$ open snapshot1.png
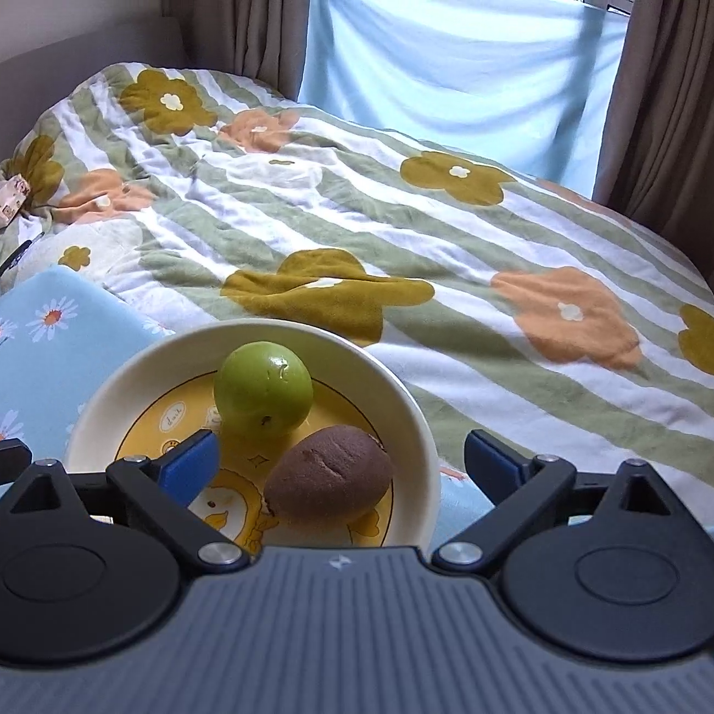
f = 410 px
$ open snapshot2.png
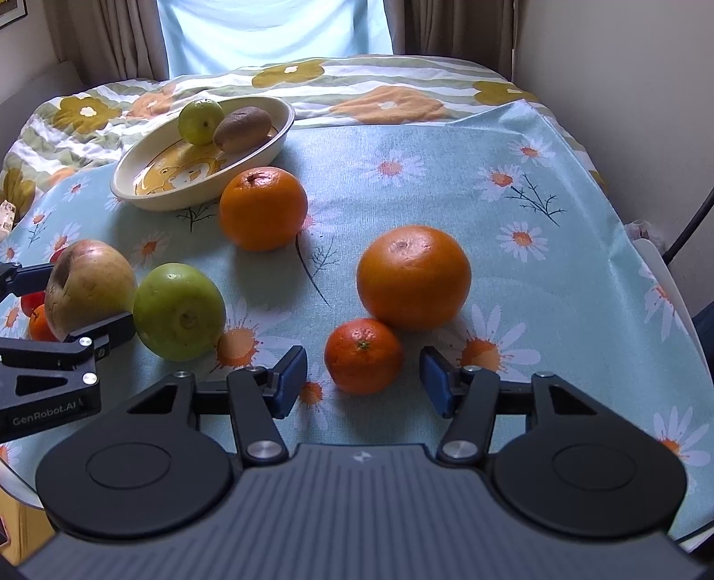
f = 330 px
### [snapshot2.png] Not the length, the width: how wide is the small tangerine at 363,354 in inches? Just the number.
1.4

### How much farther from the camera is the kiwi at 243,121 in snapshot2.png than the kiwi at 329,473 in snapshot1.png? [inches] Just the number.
3.9

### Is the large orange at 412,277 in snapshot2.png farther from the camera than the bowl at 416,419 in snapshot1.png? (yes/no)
no

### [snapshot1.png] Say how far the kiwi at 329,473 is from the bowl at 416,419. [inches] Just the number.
2.3

